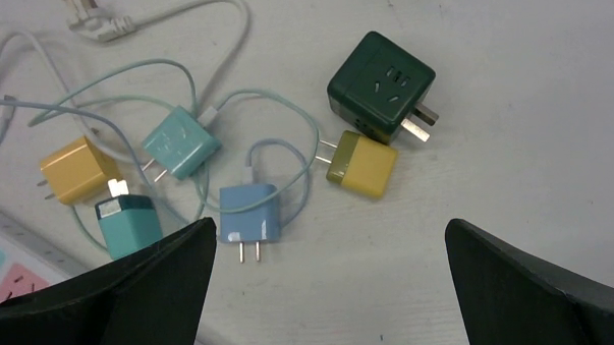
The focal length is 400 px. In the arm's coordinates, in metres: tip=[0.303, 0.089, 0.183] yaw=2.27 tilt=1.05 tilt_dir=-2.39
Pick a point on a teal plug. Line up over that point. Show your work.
Teal plug: pixel (129, 225)
Where the gripper would land: (351, 240)
Error right in the picture: about -0.158 m
Error up in the picture: about 0.010 m
Picture right, in the arm's axes = (cos(yaw), sin(yaw)) = (cos(2.27), sin(2.27)) = (-0.644, 0.765)
Picture up, in the arm's axes = (-sin(yaw), cos(yaw)) = (-0.765, -0.644)
Move = error right * picture right + error up * picture up = -0.158 * (-0.644, 0.765) + 0.010 * (-0.765, -0.644) = (0.094, -0.127) m
New position = tip + move = (0.303, 0.089) + (0.094, -0.127) = (0.397, -0.038) m
Length of the move = sqrt(0.094^2 + (-0.127)^2) = 0.158 m
Already lined up (within 0.02 m)? 0.158 >= 0.02, so no
